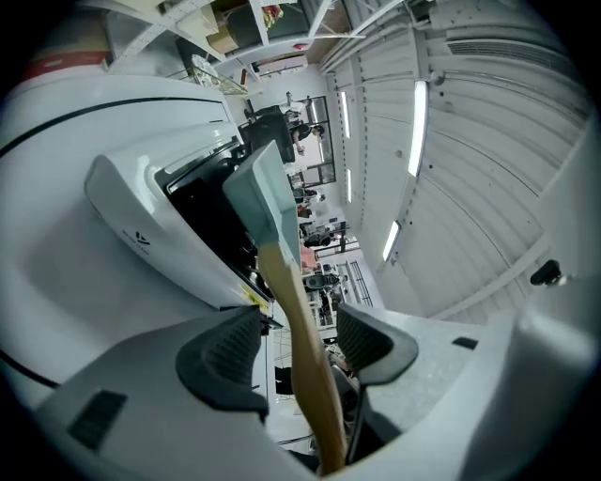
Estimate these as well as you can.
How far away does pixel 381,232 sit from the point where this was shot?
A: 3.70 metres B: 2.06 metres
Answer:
A
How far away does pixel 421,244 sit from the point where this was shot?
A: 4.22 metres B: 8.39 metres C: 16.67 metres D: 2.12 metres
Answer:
D
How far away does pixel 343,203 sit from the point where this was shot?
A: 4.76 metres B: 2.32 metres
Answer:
A
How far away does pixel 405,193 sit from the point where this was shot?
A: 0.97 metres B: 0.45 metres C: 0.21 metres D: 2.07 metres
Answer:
D
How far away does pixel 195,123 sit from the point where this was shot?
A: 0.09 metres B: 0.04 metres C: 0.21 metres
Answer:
C
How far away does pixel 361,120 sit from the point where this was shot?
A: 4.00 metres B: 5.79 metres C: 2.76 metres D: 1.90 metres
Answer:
C
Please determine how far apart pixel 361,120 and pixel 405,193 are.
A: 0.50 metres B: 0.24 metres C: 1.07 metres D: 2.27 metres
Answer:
D
